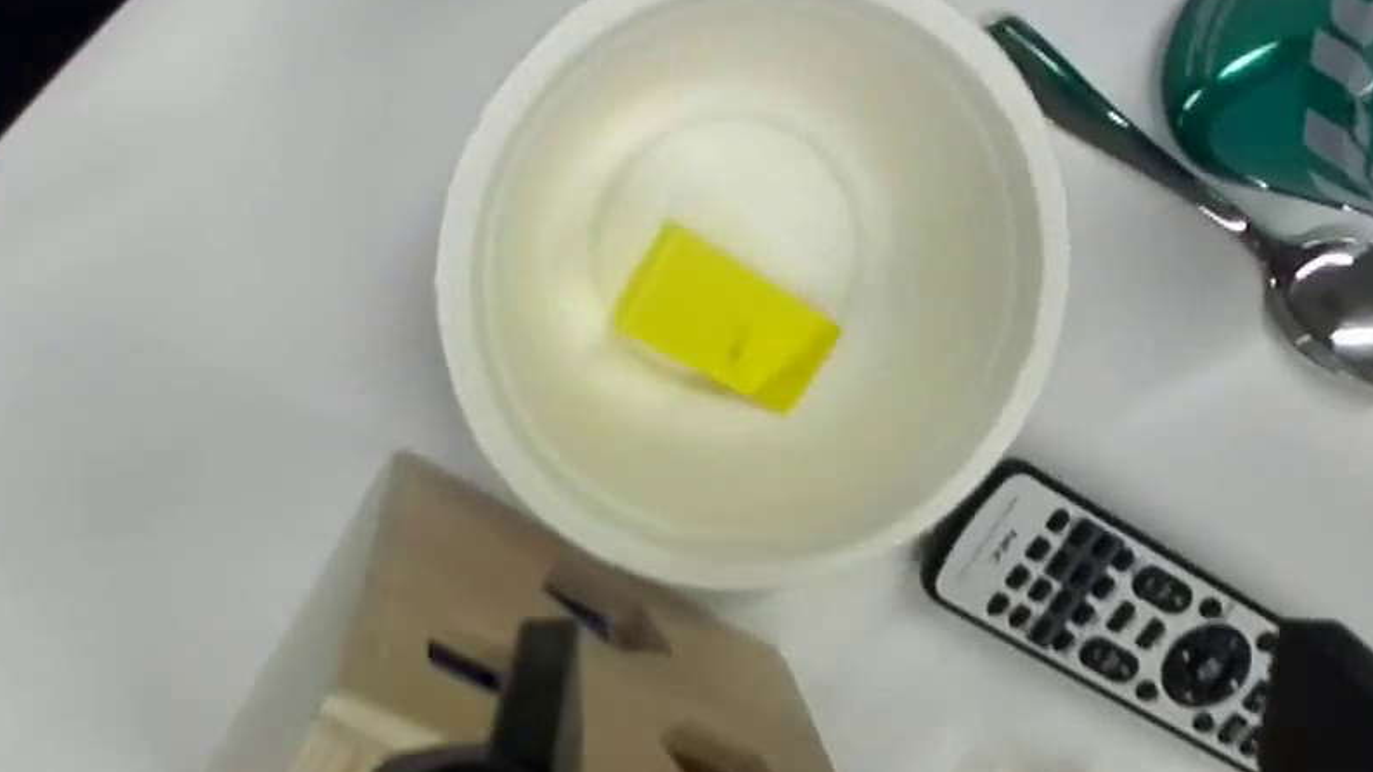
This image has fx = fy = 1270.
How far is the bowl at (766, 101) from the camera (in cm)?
31.8
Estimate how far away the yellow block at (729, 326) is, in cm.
37.0
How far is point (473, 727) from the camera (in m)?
0.23
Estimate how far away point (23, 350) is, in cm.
33.5
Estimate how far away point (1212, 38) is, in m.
0.34
